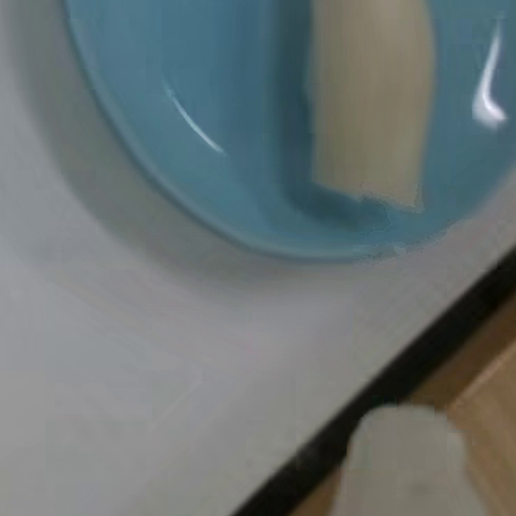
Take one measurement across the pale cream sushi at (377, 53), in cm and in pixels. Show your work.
True span: about 4.5 cm
Opposite edges: (311, 53), (435, 53)
Span in pixels = 435 - 311 = 124 px
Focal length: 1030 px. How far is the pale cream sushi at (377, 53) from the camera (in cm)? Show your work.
Depth = focal length * true span / span in pixels = 1030 * 4.5 / 124 = 37.4 cm
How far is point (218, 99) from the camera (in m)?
0.357
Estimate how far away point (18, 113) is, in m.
0.338
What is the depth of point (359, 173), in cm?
35.2
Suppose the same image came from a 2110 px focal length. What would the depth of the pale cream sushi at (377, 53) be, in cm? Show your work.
Depth = focal length * true span / span in pixels = 2110 * 4.5 / 124 = 76.6 cm
